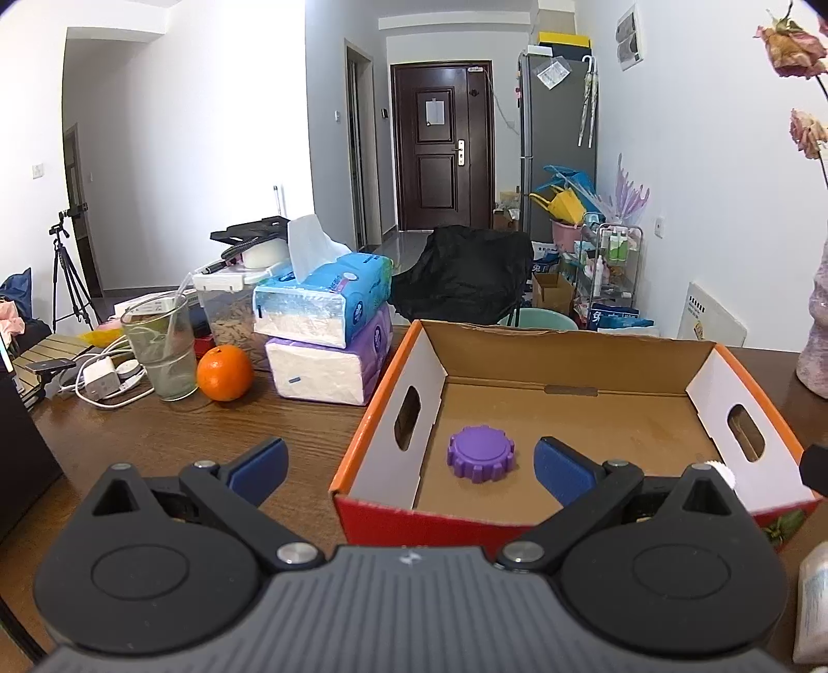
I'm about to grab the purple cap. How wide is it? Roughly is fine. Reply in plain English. Approximately 2 inches.
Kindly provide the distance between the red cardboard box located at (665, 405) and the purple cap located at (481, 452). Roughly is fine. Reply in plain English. Best guess: 9 inches.
